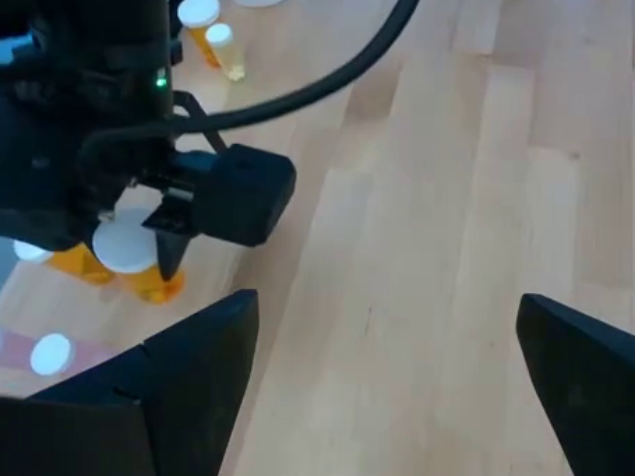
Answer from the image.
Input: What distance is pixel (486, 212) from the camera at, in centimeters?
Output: 40.5 centimeters
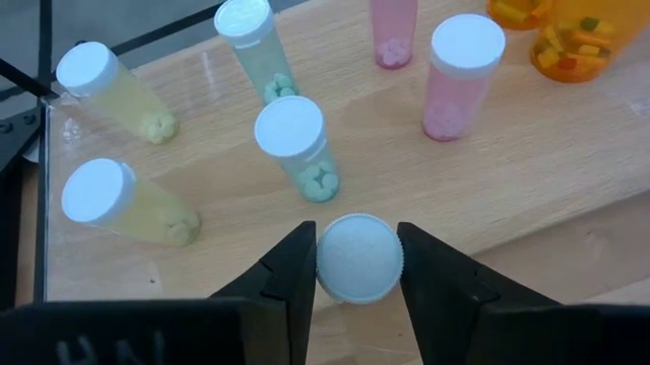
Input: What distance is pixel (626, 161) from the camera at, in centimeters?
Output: 16.0 centimeters
